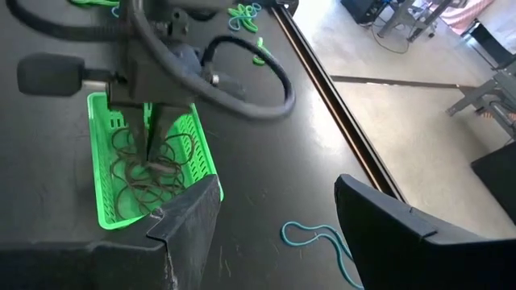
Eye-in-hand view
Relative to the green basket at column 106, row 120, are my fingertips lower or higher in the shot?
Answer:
The fingertips are lower in the shot.
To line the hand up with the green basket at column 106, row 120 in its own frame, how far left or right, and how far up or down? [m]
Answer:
The sideways and vertical offset from the gripper's axis to the green basket at column 106, row 120 is 0.193 meters left and 0.025 meters down.
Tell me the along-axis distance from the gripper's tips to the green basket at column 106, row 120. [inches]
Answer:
That'd be 8.2 inches.
